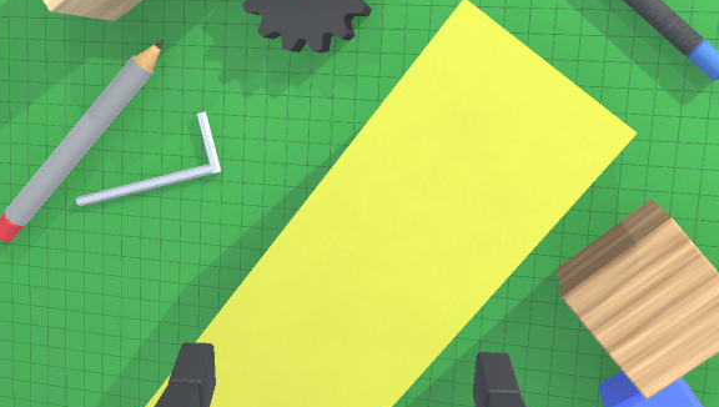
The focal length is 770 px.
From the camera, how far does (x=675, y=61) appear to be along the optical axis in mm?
269

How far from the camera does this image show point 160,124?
1.030ft

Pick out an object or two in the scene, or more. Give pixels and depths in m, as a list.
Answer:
- block (396,252): 0.228 m
- hex key (164,179): 0.313 m

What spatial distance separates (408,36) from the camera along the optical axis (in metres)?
0.287

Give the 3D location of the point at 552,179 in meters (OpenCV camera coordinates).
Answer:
(0.054, -0.007, 0.215)

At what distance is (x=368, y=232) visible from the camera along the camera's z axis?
229 mm

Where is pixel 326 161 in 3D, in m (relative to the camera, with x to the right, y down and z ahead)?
(-0.013, -0.017, 0.301)

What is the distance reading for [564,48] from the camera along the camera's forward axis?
0.906 feet

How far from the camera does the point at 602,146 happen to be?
0.211 meters

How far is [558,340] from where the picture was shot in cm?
29.2

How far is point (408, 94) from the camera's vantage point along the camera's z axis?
220 millimetres
